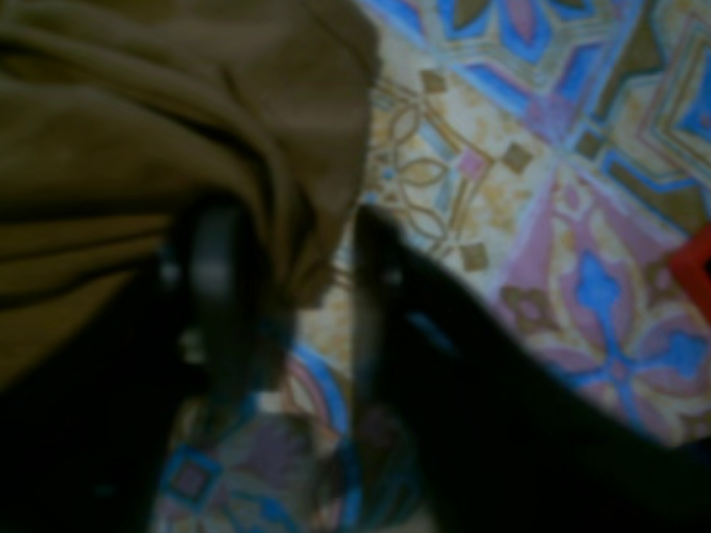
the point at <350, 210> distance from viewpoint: 113 millimetres
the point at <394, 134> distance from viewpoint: 129 millimetres
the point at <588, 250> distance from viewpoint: 142 millimetres
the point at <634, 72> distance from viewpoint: 151 millimetres
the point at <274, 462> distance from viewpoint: 113 millimetres
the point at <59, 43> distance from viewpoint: 99 millimetres
